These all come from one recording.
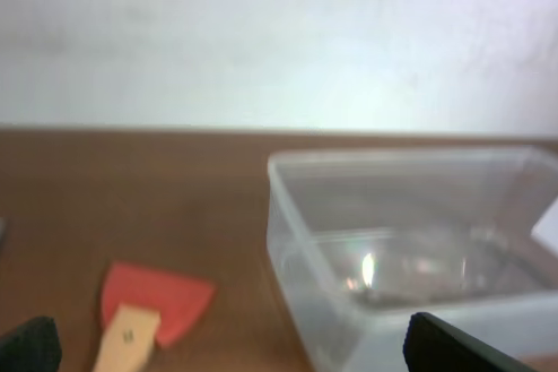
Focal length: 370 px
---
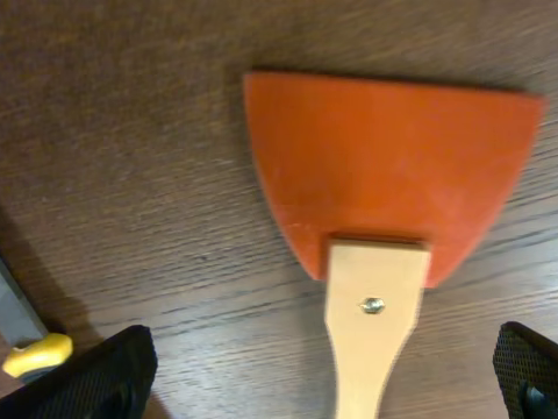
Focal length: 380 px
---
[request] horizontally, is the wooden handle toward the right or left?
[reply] Right
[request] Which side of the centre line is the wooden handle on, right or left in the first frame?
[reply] Left
